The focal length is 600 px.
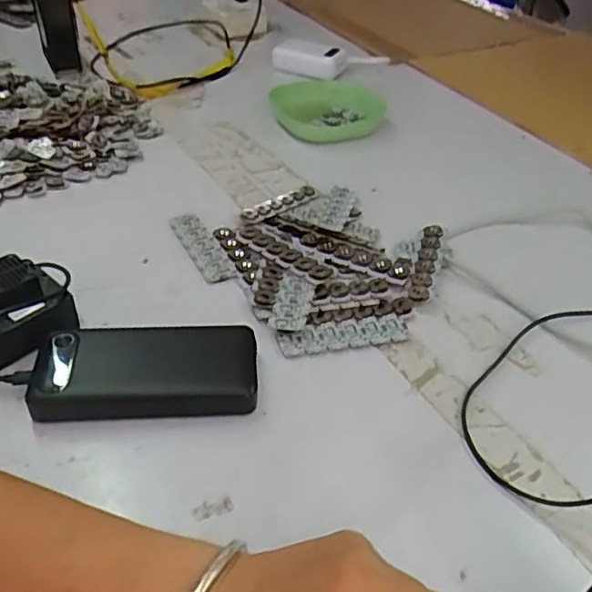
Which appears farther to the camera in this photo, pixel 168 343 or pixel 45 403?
pixel 168 343

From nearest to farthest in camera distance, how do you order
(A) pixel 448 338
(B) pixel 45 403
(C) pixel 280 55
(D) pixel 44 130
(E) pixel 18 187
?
(B) pixel 45 403, (A) pixel 448 338, (E) pixel 18 187, (D) pixel 44 130, (C) pixel 280 55

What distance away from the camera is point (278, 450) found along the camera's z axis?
40.6 centimetres

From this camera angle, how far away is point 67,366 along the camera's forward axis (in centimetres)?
43.0

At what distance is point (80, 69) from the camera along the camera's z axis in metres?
0.941

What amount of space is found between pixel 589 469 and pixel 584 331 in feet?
0.471

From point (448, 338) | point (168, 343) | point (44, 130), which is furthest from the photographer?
point (44, 130)

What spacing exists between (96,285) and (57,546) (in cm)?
31.5

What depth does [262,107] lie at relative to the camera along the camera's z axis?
32.04 inches

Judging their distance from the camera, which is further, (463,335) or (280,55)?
(280,55)

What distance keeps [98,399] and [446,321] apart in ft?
0.961

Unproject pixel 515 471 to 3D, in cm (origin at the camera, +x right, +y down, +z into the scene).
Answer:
(15.0, 12.0, 41.3)

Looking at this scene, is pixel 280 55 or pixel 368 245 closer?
pixel 368 245

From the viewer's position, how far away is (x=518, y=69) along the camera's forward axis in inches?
45.05

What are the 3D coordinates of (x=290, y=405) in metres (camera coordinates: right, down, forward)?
(-0.004, 0.080, 0.438)

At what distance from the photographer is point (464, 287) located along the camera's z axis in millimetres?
563

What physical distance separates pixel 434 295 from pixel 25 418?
34.7 centimetres

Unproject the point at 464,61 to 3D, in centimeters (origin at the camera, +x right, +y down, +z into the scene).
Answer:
(31.4, -43.5, 112.3)

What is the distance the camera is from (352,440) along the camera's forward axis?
1.366 ft

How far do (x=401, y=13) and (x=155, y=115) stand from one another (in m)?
0.981

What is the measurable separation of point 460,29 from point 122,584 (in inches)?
63.34

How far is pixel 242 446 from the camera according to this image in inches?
16.15

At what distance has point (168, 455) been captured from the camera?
15.79 inches
